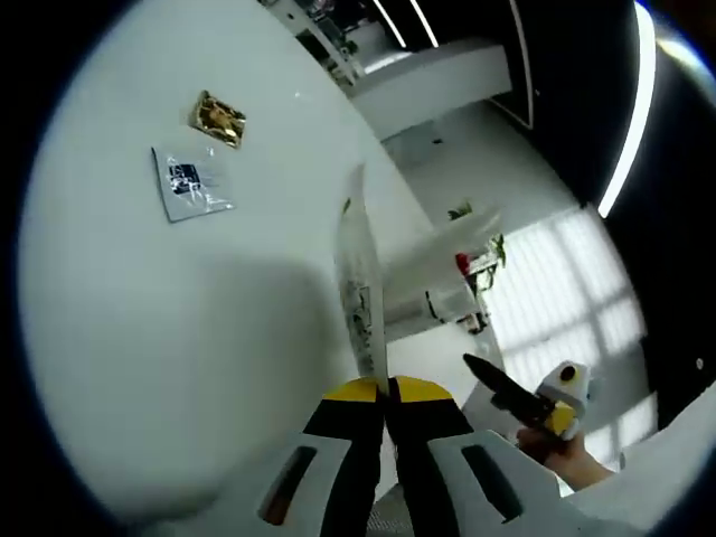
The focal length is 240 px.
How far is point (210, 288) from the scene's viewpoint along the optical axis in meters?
0.112

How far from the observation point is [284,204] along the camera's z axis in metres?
0.209

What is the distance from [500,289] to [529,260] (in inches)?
17.30

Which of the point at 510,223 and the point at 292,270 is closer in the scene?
the point at 292,270

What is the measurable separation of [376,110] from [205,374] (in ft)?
9.466

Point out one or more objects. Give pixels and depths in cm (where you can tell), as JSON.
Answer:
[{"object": "silver sachet", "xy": [194, 185], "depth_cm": 11.5}, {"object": "flat pouch", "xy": [360, 290]}, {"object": "gold sachet", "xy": [217, 119], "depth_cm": 14.2}, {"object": "white table", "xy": [145, 335]}]

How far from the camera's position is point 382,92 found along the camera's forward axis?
2.011 m

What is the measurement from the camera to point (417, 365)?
365 millimetres

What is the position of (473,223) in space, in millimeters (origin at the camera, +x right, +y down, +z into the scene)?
(84, -47, 199)

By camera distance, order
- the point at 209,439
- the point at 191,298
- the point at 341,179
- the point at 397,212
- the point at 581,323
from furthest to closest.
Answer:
the point at 581,323, the point at 397,212, the point at 341,179, the point at 191,298, the point at 209,439

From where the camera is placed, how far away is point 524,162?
228.9 cm

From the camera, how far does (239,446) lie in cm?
8.4

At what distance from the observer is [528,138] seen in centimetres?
231.7

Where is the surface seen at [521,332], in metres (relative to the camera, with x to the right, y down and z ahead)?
(1.351, 0.547, 1.936)

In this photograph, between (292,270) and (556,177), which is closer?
(292,270)

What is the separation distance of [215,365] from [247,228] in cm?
10.2

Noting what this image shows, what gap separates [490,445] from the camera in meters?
0.049

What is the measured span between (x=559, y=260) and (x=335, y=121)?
7.897ft
